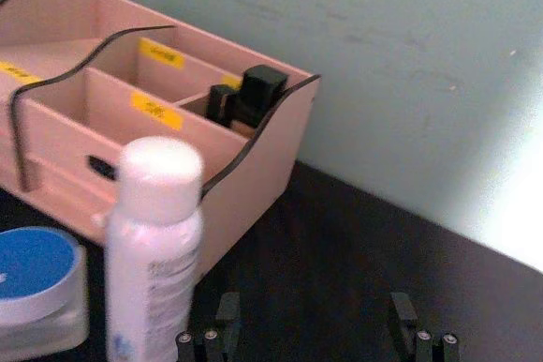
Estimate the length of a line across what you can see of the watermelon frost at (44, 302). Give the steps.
Actual span ≈ 7.4 cm
Endpoints: (44, 227), (44, 354)
Span in the image = 354 - 227 = 127 px
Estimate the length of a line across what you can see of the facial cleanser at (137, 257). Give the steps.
Actual span ≈ 4.5 cm
Endpoints: (104, 256), (198, 260)
Span in the image = √((198 - 104)² + (260 - 256)²) = 94 px
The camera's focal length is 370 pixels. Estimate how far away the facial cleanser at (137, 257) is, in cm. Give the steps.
Distance = focal length × actual span / span in the image = 370 × 4.5 / 94 = 17.7 cm
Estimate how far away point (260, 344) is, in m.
0.259
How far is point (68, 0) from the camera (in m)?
0.379
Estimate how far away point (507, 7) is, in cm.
35.1
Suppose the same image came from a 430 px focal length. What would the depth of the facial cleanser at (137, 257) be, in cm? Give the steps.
Distance = focal length × actual span / span in the image = 430 × 4.5 / 94 = 20.6 cm
